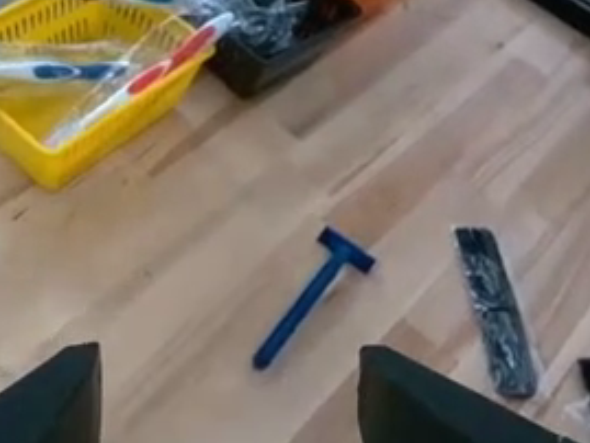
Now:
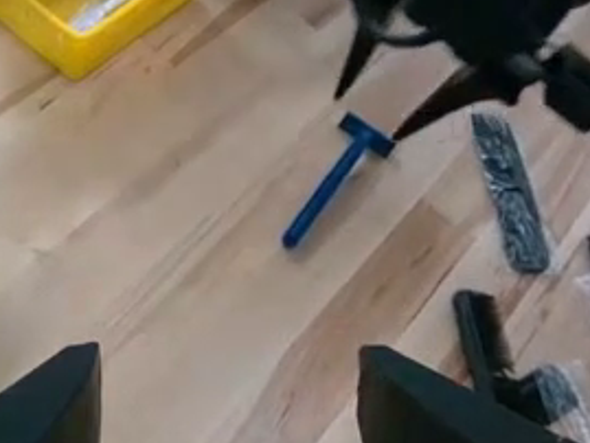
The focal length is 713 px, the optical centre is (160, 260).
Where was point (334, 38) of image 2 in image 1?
[317, 149]
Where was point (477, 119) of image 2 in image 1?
[461, 234]
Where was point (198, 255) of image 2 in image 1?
[165, 375]
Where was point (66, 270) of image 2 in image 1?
hidden
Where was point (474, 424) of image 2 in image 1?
on the gripper
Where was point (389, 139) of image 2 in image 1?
[369, 254]
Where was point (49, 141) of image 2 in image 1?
[19, 253]
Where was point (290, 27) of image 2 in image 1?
[273, 137]
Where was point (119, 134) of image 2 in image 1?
[91, 247]
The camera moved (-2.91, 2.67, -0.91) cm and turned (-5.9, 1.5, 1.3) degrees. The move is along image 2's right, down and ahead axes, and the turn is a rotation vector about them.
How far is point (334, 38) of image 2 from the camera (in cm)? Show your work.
In image 1: (317, 149)
Lens distortion: small
Corrected for the turn = (317, 149) rotated by (5.9, -1.5, -1.3) degrees = (297, 70)
Parallax in x = 297 - 334 = -37 px
Pixels from centre = 297 - 160 = 137 px
Depth = (focal length * move right - pixels from centre * move ahead) / parallax = (713 * (-2.91) - 137 * (-0.91)) / (-37) = (-2074.83 - (-124.67)) / (-37) = -1950.16 / (-37) = 52.7 cm
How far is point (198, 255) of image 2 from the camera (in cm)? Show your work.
In image 1: (165, 375)
Lens distortion: small
Corrected for the turn = (165, 375) rotated by (5.9, -1.5, -1.3) degrees = (148, 301)
Parallax in x = 148 - 198 = -50 px
Pixels from centre = 148 - 160 = -12 px
Depth = (focal length * move right - pixels from centre * move ahead) / parallax = (713 * (-2.91) - (-12) * (-0.91)) / (-50) = (-2074.83 - 10.92) / (-50) = -2085.75 / (-50) = 41.7 cm
